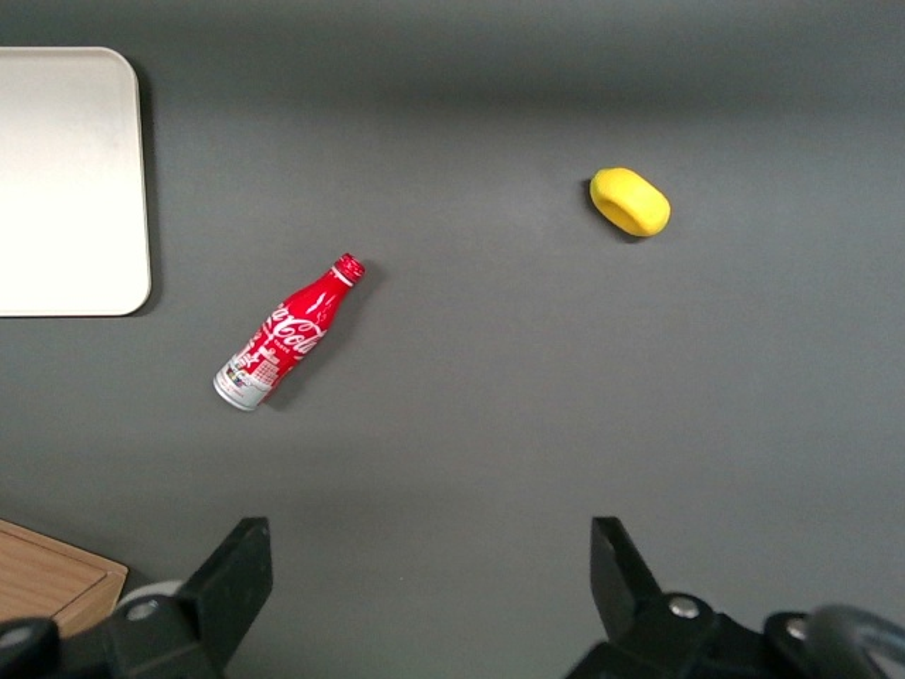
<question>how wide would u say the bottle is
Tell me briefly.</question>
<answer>Approximately 0.048 metres.</answer>
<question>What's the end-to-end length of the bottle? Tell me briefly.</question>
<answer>0.187 metres.</answer>
